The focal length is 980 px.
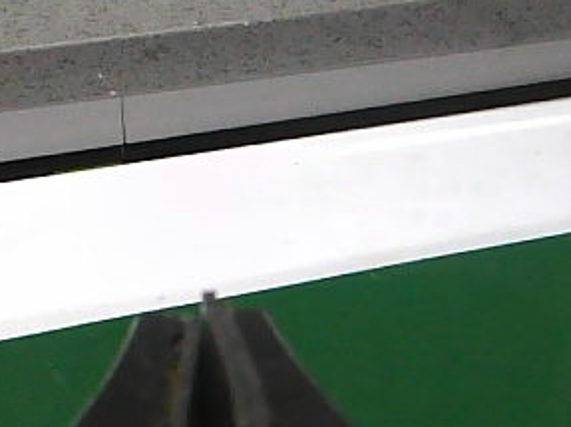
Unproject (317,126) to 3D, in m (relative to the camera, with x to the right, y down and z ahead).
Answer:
(0.021, -0.057, 0.638)

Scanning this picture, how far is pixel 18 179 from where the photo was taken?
593mm

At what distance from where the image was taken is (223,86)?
596mm

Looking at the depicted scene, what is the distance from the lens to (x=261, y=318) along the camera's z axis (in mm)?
108

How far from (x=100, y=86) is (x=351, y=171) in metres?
0.16

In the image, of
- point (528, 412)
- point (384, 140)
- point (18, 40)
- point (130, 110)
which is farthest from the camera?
point (384, 140)

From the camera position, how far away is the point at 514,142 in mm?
636

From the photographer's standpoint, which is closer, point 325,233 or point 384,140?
point 325,233

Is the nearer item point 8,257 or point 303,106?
point 8,257

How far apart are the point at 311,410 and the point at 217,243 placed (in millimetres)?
475

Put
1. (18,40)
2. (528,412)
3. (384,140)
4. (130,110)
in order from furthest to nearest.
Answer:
(384,140), (130,110), (18,40), (528,412)

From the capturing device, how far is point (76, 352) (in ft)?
1.35

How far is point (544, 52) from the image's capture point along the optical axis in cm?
64.6

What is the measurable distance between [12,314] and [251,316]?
432mm

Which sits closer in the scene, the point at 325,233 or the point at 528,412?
the point at 528,412

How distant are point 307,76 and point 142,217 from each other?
136 mm

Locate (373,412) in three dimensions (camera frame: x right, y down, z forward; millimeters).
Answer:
(34, 78, 397)

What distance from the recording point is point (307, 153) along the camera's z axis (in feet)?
2.04

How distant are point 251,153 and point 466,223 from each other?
13.8 cm

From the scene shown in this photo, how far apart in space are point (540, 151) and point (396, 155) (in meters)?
0.09

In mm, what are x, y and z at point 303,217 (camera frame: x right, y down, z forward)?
(10, 2, 579)

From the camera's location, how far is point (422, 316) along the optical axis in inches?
17.06

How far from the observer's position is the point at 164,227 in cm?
56.9
